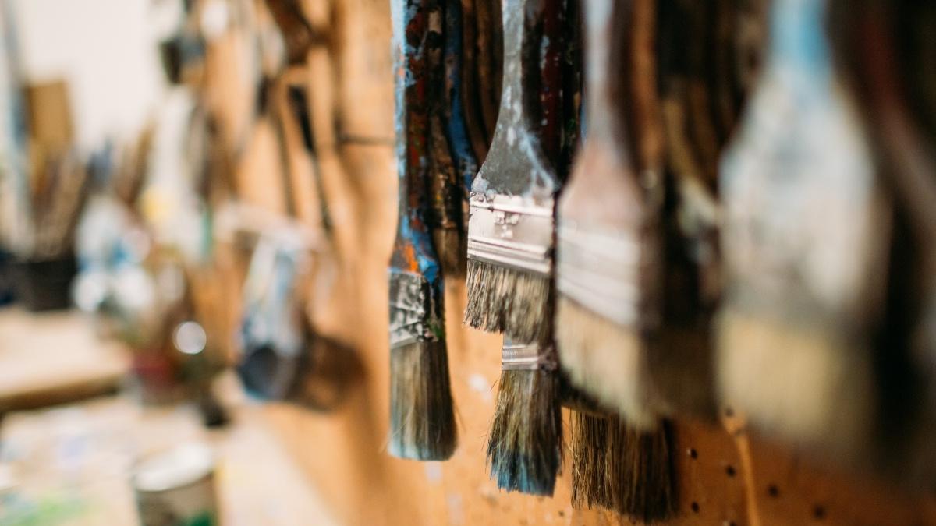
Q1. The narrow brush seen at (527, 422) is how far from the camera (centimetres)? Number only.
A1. 41.2

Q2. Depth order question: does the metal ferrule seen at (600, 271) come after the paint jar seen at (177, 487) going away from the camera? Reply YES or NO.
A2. NO

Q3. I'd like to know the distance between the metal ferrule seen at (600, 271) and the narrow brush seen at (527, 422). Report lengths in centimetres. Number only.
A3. 9.2

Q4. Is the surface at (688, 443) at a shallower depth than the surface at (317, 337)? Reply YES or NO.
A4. YES

